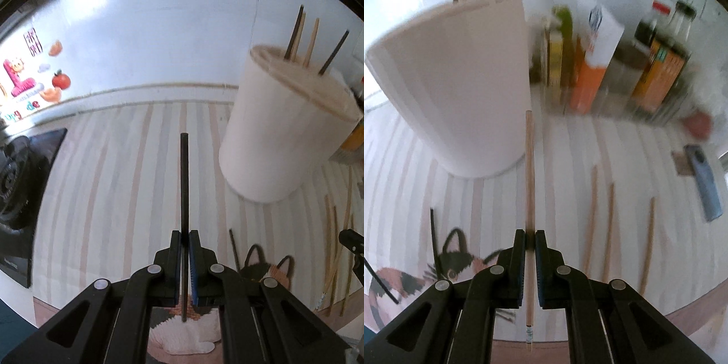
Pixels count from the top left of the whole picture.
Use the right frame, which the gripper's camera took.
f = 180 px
In this picture, how far from the camera is point <621, 50> (centimeters)? Return JSON. -> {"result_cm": 18.2}
Judging by depth only, is point <430, 283> nearer to the viewer than point <483, 69>? Return JSON. -> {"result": false}
Tell me how far into the scene point <567, 72> sits, measured from the camera. Use centimeters. Return JSON. -> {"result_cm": 22.0}
What's the distance from my viewpoint to point <508, 155> (centimeters)? Return JSON. -> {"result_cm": 21.3}
I want the one farther from the camera, point <450, 124> or point <501, 197>. Return JSON. -> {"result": "point <501, 197>"}
How far is point <430, 283> from point <501, 197> (centimeters)? Return JSON. -> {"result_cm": 16.2}
